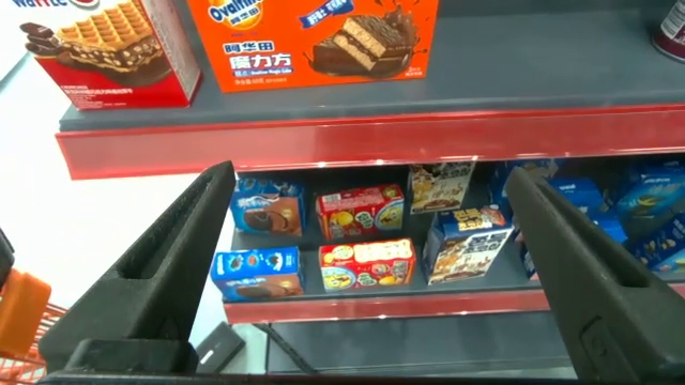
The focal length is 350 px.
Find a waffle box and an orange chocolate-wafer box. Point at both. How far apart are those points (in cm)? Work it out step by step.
Waffle box: at (112, 54), depth ≈ 24.5 cm
Orange chocolate-wafer box: at (313, 43), depth ≈ 26.5 cm
Offset in the image plane ≈ 14.1 cm
Depth offset = 26.5 - 24.5 = 2.0 cm
Straight-line distance = √(offset in the image plane² + depth offset²) = √(14.1² + 2.0²) = 14.2 cm
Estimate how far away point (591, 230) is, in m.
0.093
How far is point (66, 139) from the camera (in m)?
0.273
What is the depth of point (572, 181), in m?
0.587
